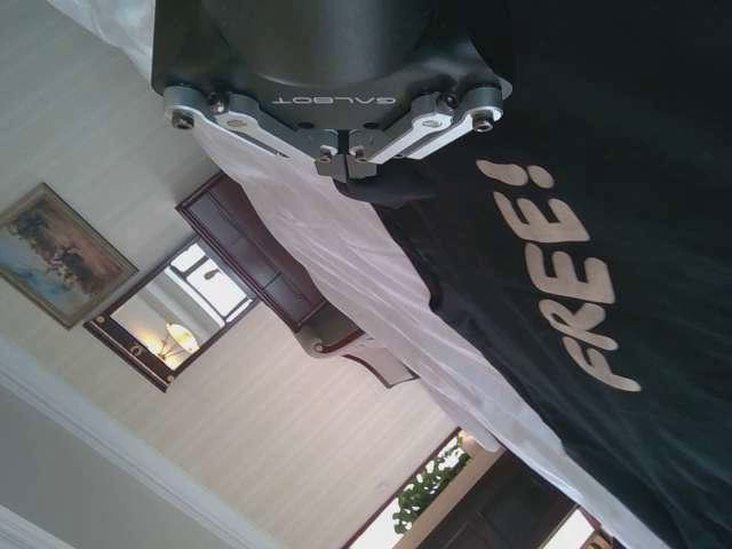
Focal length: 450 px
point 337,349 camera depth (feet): 9.9
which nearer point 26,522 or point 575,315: point 575,315
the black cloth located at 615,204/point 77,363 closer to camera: black cloth located at 615,204
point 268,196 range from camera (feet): 3.1
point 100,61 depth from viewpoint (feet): 9.4
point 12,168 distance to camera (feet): 9.2
